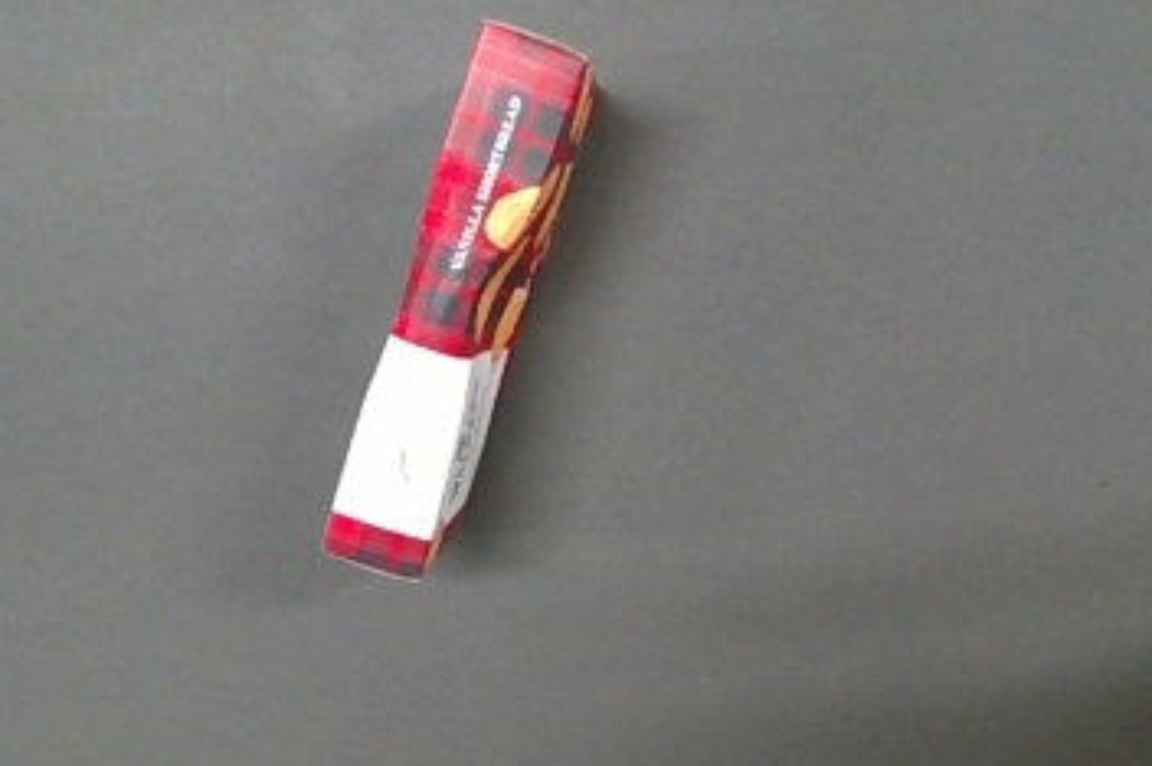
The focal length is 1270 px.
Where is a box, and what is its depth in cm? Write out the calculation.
Location: (463, 296)
Endpoints: (376, 572), (544, 42)
Apparent span = √((544 - 376)² + (572 - 42)²) = 556 px
Physical span ≈ 21.1 cm
Distance = focal length × physical span / apparent span = 1270 × 21.1 / 556 = 48.2 cm
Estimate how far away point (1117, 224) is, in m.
0.57
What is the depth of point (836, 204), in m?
0.57
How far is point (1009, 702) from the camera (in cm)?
61.4
